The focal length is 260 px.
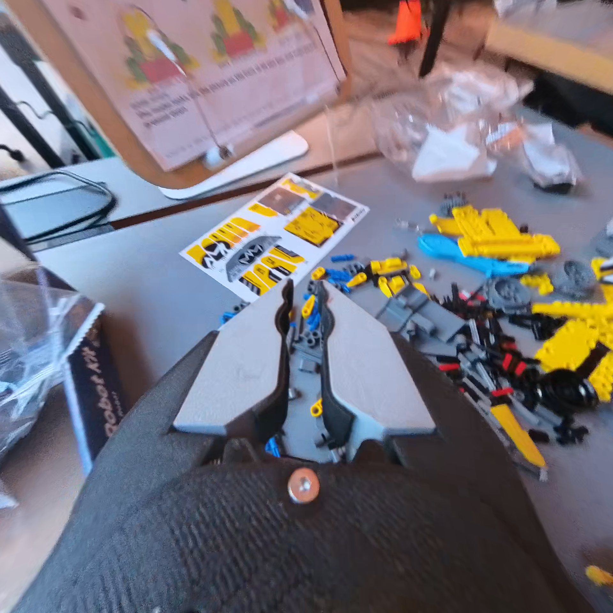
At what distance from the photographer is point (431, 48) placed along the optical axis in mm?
1722

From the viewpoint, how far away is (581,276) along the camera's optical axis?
24.0 cm

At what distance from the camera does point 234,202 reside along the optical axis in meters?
0.328

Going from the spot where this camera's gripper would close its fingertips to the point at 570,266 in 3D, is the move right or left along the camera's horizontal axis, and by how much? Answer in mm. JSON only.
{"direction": "right", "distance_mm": 250}

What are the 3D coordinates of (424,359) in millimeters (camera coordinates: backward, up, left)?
(-83, -17, -38)

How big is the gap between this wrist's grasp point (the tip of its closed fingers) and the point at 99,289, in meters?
0.233

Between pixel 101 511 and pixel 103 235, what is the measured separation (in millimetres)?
340

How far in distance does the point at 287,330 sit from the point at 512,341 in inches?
8.27

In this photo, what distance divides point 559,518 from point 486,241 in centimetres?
22.5

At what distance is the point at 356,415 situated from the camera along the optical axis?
67mm

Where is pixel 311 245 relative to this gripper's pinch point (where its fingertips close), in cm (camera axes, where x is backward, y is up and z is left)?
(-13.4, 5.3, -0.6)

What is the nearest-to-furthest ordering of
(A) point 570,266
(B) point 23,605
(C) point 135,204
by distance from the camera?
(B) point 23,605
(A) point 570,266
(C) point 135,204

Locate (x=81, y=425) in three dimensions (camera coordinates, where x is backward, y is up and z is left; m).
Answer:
(-0.133, -0.062, 0.117)

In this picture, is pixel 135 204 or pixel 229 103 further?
pixel 135 204

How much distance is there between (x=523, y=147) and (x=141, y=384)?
1.720 feet

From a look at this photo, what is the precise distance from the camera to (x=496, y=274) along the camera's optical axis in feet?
0.824

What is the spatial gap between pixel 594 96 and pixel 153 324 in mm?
689

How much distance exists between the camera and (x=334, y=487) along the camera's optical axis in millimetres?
50

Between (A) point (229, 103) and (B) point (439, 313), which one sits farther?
(A) point (229, 103)

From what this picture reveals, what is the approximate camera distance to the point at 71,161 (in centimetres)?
163.5

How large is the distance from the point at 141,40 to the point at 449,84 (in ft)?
1.241

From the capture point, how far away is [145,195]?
34.0cm

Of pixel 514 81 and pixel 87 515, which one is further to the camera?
pixel 514 81

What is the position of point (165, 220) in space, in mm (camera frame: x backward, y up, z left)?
(-312, 104, 171)

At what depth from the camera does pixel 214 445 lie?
61 millimetres

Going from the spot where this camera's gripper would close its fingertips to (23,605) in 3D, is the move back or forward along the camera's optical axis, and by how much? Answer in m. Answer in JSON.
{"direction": "back", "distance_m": 0.112}

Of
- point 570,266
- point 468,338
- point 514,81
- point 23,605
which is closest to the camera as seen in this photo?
point 23,605
